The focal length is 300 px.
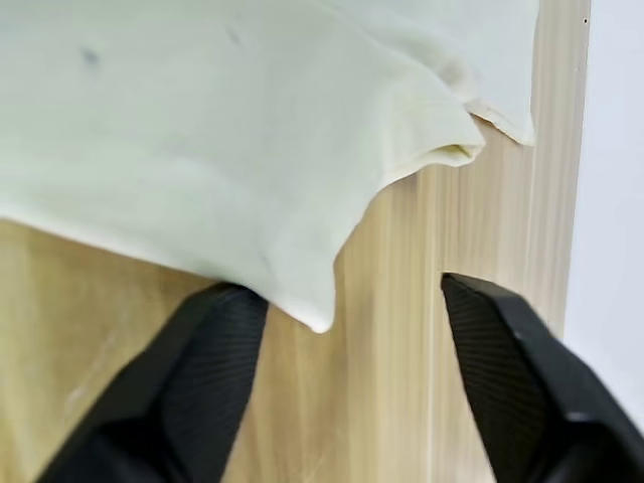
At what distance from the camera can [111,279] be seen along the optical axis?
0.075 meters

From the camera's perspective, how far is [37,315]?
0.222ft

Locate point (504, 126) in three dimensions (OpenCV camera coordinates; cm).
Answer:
(13.7, -10.4, 23.9)

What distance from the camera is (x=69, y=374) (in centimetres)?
7.1

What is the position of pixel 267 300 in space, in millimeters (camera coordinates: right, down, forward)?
(-18, 12, 90)

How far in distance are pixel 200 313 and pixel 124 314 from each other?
0.027 metres

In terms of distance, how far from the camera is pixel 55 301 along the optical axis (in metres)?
0.069

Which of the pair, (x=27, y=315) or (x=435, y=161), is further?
(x=435, y=161)

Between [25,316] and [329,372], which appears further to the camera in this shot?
[329,372]

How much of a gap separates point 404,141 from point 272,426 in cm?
12.1

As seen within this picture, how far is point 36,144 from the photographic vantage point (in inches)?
2.59

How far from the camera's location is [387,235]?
153 millimetres

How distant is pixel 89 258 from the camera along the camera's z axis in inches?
2.81

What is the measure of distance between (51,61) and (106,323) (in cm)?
6.0

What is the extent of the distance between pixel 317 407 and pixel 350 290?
1.99 inches

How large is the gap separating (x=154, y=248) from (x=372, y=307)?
103 millimetres

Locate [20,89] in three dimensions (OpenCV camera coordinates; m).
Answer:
(-0.066, -0.036, 0.064)

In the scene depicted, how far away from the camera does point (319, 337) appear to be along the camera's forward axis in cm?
12.4

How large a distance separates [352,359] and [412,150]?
3.83 inches

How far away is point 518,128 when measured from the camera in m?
0.262
